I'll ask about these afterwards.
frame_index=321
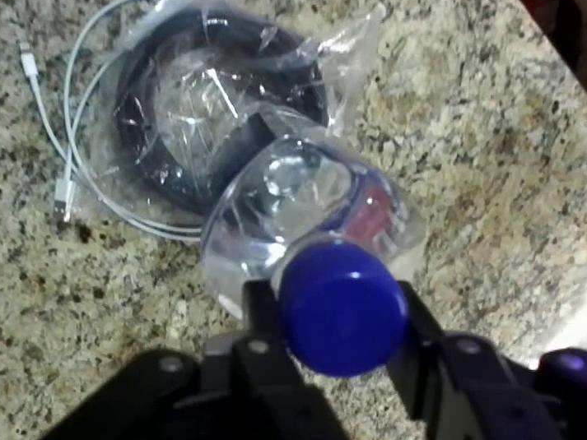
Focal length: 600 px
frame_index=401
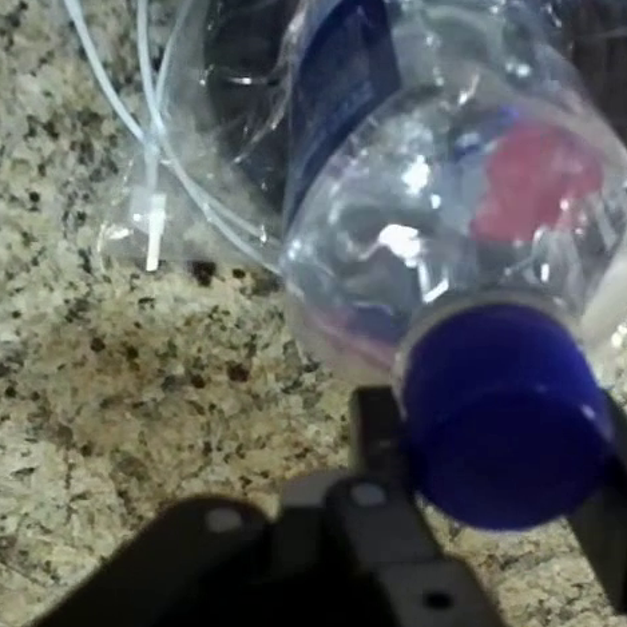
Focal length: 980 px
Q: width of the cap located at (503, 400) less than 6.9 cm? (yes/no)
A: Yes
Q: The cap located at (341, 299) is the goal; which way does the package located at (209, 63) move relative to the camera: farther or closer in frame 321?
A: Closer
